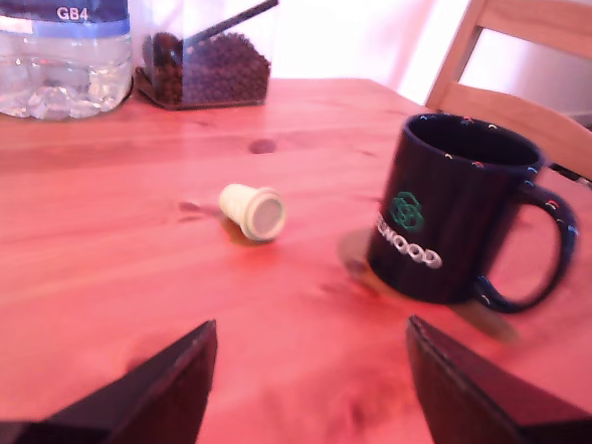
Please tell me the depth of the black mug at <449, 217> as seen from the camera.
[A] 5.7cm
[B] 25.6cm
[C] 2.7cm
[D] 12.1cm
[B] 25.6cm
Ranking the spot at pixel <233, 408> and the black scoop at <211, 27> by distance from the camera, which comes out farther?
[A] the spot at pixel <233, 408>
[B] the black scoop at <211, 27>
[B] the black scoop at <211, 27>
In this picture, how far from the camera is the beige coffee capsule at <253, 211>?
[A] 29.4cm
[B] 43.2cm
[A] 29.4cm
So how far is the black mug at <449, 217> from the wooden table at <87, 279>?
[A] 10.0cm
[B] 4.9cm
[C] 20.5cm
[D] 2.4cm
[C] 20.5cm
